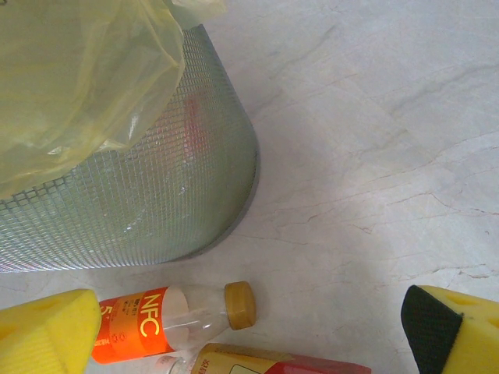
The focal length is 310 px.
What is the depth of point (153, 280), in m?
0.337
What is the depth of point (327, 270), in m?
0.285
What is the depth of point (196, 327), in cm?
28.3
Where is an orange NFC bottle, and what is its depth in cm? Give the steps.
Position in the image: (165, 319)
Endpoints: (166, 288), (177, 350)
Apparent size = √((177 - 166)² + (350 - 288)²) = 63 px
Real size ≈ 5.4 cm
Distance = focal length × real size / apparent size = 310 × 5.4 / 63 = 26.6 cm
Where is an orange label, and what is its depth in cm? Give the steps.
Position in the image: (130, 333)
Endpoints: (125, 296), (136, 358)
Apparent size = √((136 - 125)² + (358 - 296)²) = 63 px
Real size ≈ 5.5 cm
Distance = focal length × real size / apparent size = 310 × 5.5 / 63 = 27.1 cm
